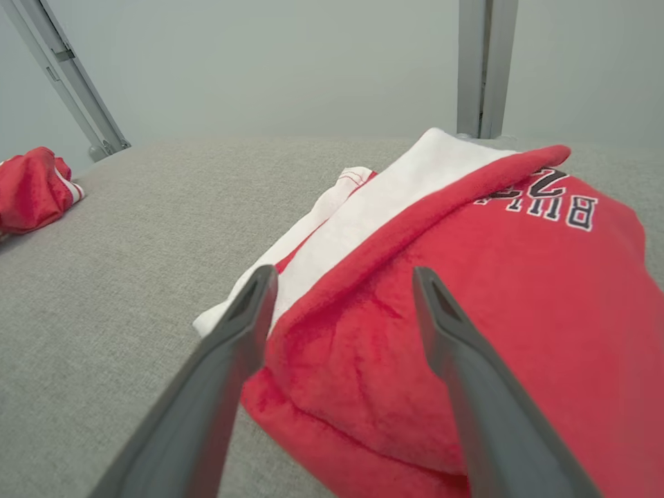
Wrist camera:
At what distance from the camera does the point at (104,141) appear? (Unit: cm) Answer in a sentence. The camera's distance to the point at (104,141) comes out to 97.5 centimeters.
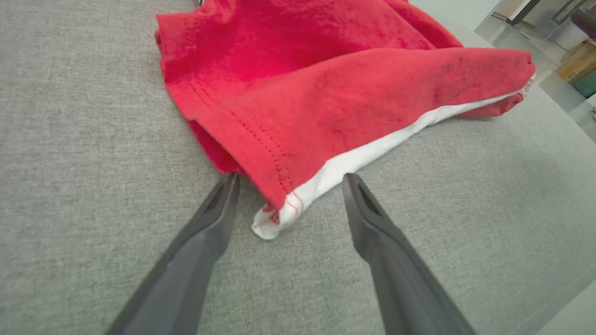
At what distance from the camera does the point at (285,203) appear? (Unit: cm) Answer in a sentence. The camera's distance to the point at (285,203) comes out to 10.4 centimeters.
